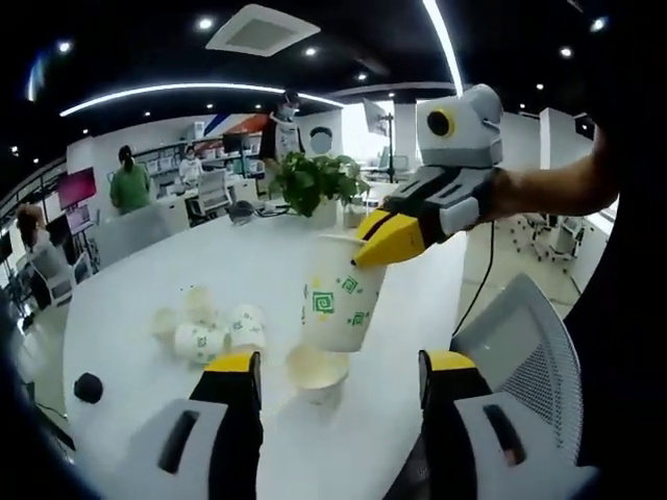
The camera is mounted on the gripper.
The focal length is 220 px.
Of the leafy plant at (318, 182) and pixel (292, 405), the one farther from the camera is the leafy plant at (318, 182).
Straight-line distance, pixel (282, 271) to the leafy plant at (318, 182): 0.366m.
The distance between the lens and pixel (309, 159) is 0.816m.
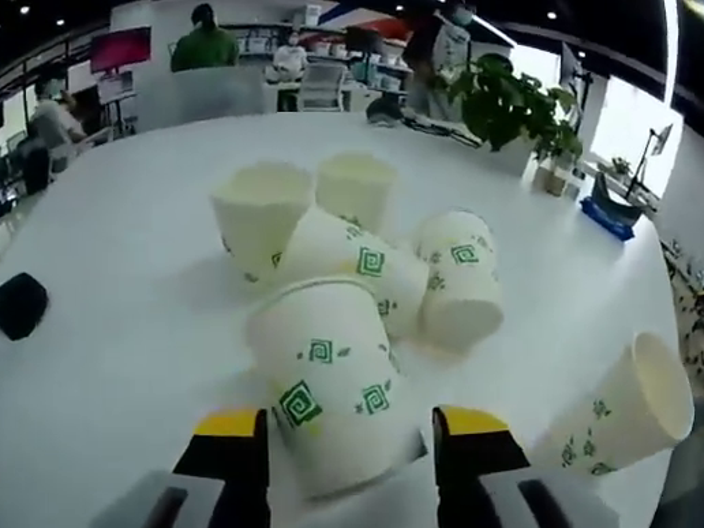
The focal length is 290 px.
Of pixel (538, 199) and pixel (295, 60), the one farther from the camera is pixel (295, 60).
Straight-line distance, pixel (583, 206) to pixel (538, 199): 0.196m.
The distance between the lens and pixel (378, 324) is 0.118m.
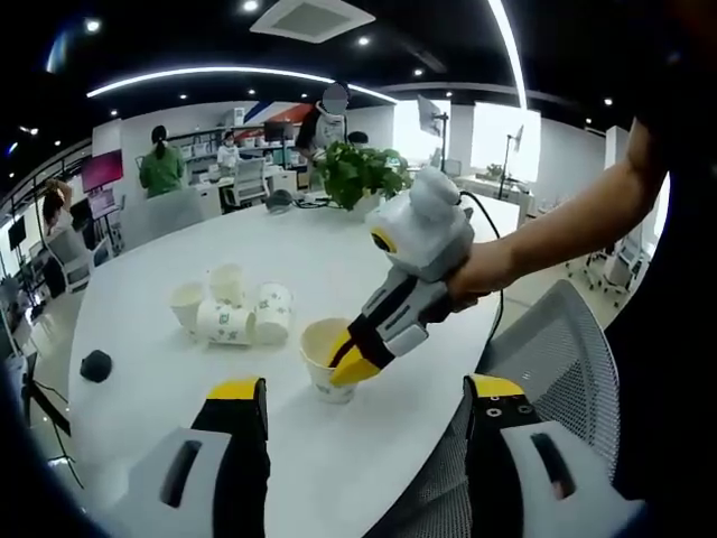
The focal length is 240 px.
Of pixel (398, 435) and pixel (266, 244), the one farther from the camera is pixel (266, 244).
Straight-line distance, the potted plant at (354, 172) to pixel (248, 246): 0.425m.
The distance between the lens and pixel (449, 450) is 0.204m.
